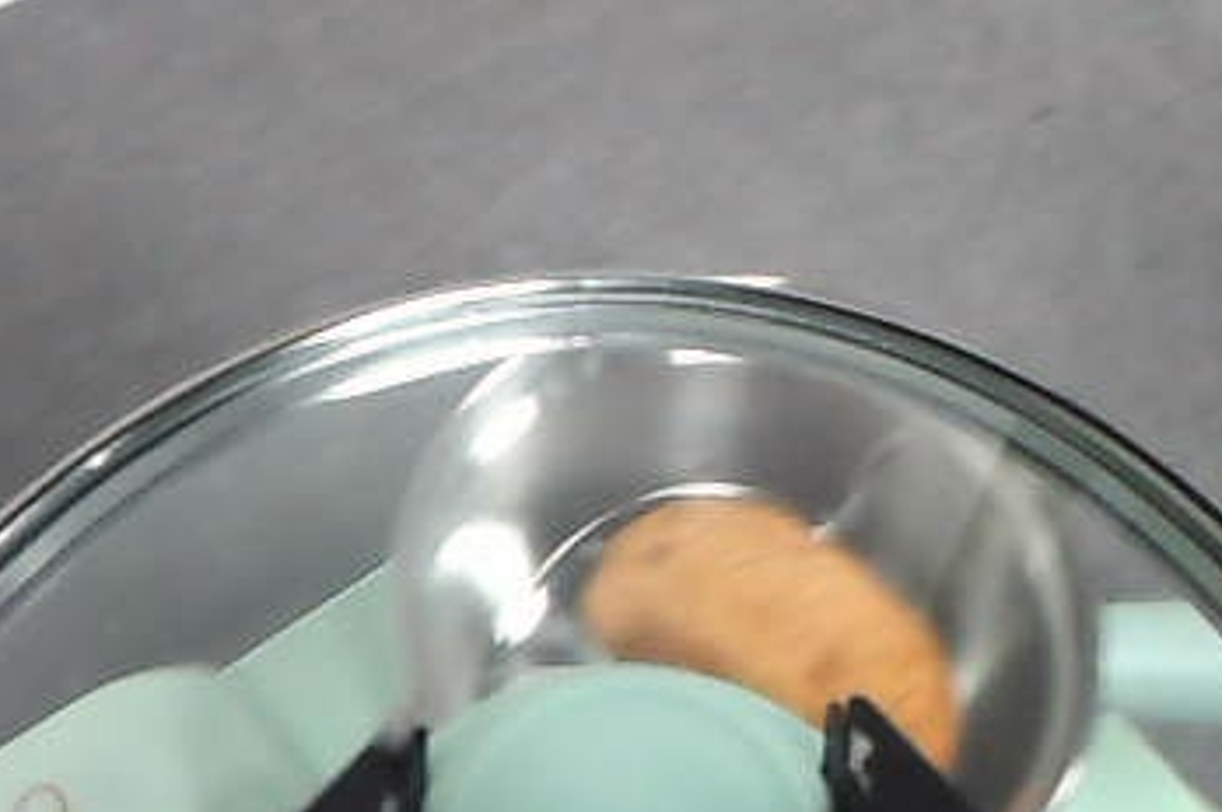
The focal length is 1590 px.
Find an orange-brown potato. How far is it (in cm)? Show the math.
Location: (775, 628)
Edges: (603, 548), (953, 669)
Apparent size = √((953 - 603)² + (669 - 548)²) = 370 px
Physical size ≈ 4.1 cm
Depth = focal length · physical size / apparent size = 1590 · 4.1 / 370 = 17.6 cm
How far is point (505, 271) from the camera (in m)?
0.562
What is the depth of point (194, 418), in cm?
16.6
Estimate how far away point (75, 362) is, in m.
0.528
